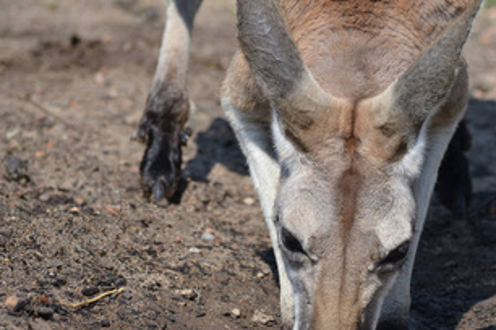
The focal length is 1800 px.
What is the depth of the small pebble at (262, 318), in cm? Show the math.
Endpoints: (252, 314), (273, 321)
Physical size ~ 12.2 cm
Apparent size = sqrt((273 - 252)**2 + (321 - 314)**2) = 22 px
Depth = focal length * physical size / apparent size = 1800 * 12.2 / 22 = 998.2 cm
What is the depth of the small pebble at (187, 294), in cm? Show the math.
Endpoints: (177, 294), (200, 294)
Physical size ~ 12.4 cm
Apparent size = 200 - 177 = 23 px
Depth = focal length * physical size / apparent size = 1800 * 12.4 / 23 = 970.4 cm
